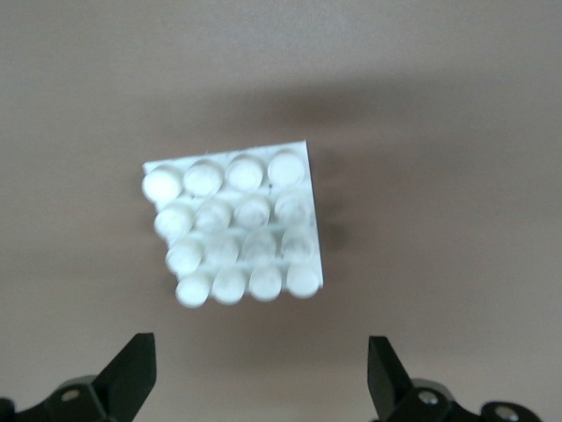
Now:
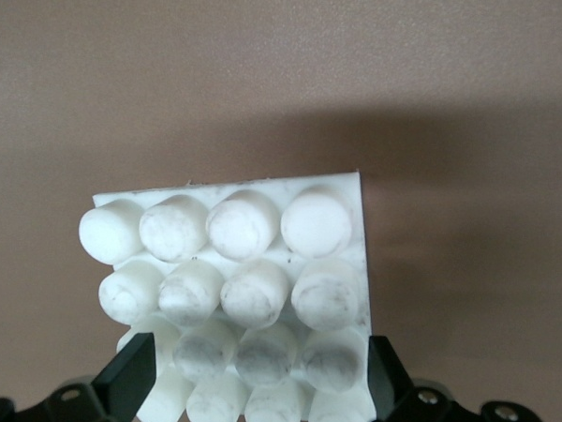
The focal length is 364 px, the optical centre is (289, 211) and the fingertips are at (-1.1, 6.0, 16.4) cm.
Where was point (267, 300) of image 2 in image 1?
[261, 213]
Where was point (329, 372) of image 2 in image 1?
[297, 249]
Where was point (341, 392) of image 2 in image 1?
[304, 259]
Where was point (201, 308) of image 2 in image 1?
[223, 222]
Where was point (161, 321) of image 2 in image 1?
[195, 236]
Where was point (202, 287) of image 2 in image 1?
[223, 210]
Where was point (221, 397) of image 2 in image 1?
[234, 277]
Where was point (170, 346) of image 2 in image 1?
[201, 251]
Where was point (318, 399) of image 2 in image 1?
[291, 268]
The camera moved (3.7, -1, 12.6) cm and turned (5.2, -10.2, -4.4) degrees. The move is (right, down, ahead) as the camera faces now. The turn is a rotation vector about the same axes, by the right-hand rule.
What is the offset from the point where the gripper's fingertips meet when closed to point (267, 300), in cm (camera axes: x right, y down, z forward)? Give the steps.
Match in image 1: (261, 213)
Lens distortion: small
With the camera's turn undone = (261, 213) rotated by (-5.2, 10.2, 4.4) degrees = (325, 247)
Parallax in x = 325 − 267 = 58 px
Pixels from centre = 325 − 289 = 36 px
Depth = (focal length × move right − pixels from centre × move ahead) / parallax = (364 × 3.7 − 36 × 12.6) / 58 = (1346.8 − 453.6) / 58 = 893.2 / 58 = 15.4 cm
Right of the camera = (x − centre x) × depth / focal length = (267 − 289) × 15.4 / 364 = -0.9 cm
Down from the camera = (y − centre y) × depth / focal length = (300 − 211) × 15.4 / 364 = 3.8 cm
Offset = (right, down, depth) − fingertips = (-0.9, 3.8, 15.4) − (-1.1, 6.0, 16.4) = (0.2, -2.2, -1.0) cm
Between the fingers? no
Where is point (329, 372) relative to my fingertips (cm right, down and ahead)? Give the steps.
Match in image 1: (297, 249)
Lens distortion: small
With the camera's turn undone = (297, 249) rotated by (-5.2, 10.2, 4.4) degrees = (359, 287)
Parallax in y = 287 − 372 = -85 px
Pixels from centre = 287 − 211 = 76 px
Depth = (focal length × move down − pixels from centre × move ahead) / parallax = (364 × (-1) − 76 × 12.6) / (-85) = (-364 − 957.6) / (-85) = -1321.6 / (-85) = 15.5 cm
Right of the camera = (x − centre x) × depth / focal length = (329 − 289) × 15.5 / 364 = 1.7 cm
Down from the camera = (y − centre y) × depth / focal length = (372 − 211) × 15.5 / 364 = 6.9 cm
Offset = (right, down, depth) − fingertips = (1.7, 6.9, 15.5) − (-1.1, 6.0, 16.4) = (2.8, 0.9, -0.9) cm
Between the fingers? maybe
